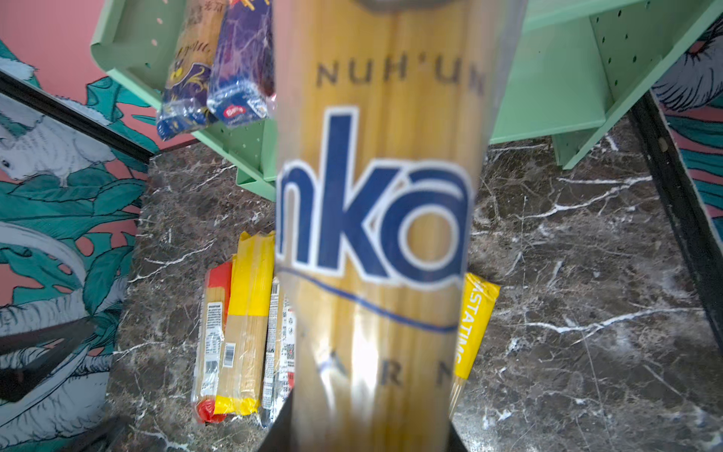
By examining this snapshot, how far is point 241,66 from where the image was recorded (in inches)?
8.61

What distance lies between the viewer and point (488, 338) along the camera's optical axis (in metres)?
0.39

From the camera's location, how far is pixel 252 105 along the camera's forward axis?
9.13 inches

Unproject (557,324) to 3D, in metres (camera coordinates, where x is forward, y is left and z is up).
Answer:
(0.366, -0.287, -0.122)

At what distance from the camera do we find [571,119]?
310 mm

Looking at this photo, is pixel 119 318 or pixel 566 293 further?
pixel 119 318

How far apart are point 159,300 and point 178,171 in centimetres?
32.7

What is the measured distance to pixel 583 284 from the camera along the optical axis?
1.207 feet

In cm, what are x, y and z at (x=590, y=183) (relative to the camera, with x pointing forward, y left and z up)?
(39.6, -36.3, 7.4)

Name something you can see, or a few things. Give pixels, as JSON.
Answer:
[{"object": "clear blue-topped pasta bag", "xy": [375, 196]}]

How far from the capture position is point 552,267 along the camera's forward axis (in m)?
0.39

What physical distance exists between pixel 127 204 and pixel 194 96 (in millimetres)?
726

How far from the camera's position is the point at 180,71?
0.26 meters

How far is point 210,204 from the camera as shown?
64.0 cm

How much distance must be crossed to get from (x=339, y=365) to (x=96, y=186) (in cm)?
94.9

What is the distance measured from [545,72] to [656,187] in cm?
23.6

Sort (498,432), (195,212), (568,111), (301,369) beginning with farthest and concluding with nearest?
(195,212)
(498,432)
(568,111)
(301,369)

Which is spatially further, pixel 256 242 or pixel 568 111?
pixel 256 242
